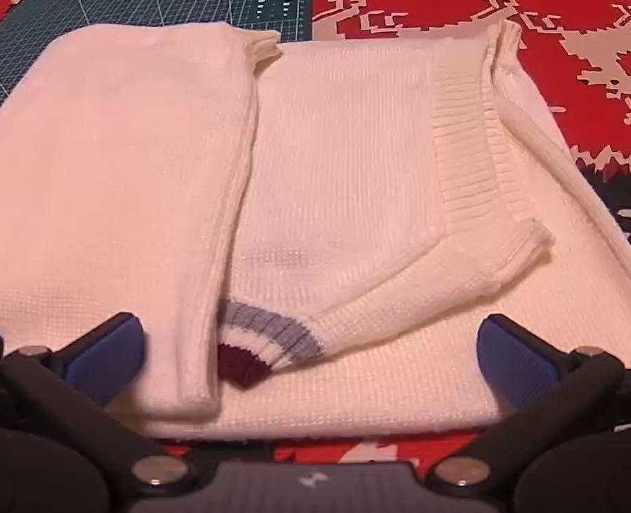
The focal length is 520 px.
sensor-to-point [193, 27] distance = 25.8 cm
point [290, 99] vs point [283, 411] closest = point [283, 411]
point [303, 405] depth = 14.9 cm
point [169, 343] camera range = 15.1 cm
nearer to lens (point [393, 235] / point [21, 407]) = point [21, 407]
